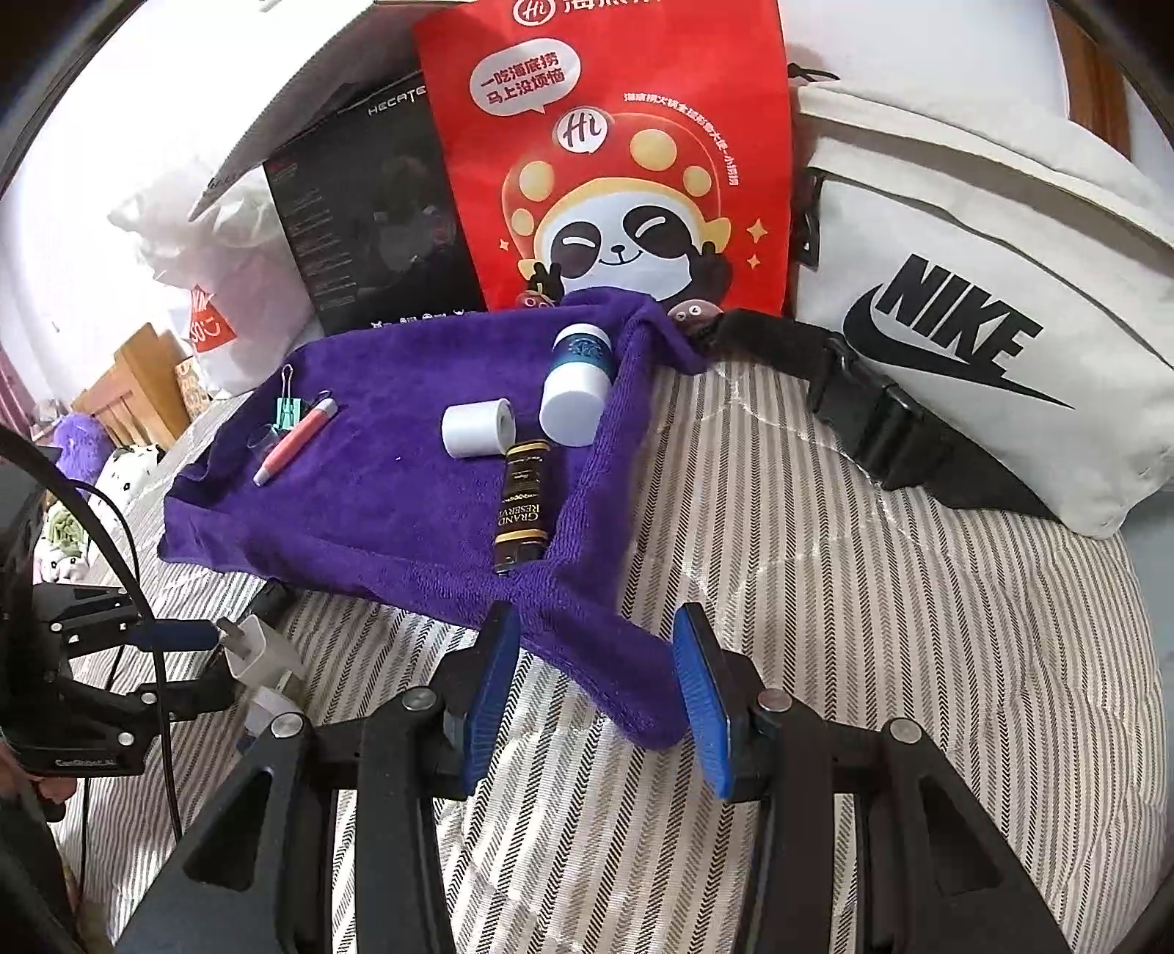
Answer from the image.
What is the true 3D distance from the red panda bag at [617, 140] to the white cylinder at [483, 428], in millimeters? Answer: 194 millimeters
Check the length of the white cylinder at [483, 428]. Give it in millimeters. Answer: 38 millimeters
